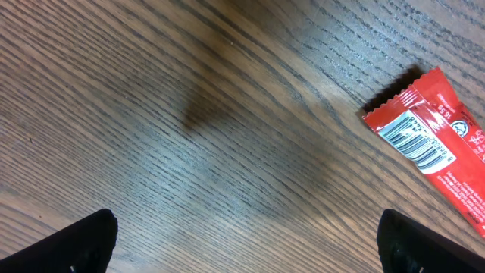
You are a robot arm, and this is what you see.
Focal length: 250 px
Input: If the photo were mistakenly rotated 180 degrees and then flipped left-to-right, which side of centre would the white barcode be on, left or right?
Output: right
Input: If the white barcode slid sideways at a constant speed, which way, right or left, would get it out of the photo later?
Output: left
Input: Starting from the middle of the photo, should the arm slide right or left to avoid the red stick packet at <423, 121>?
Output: left
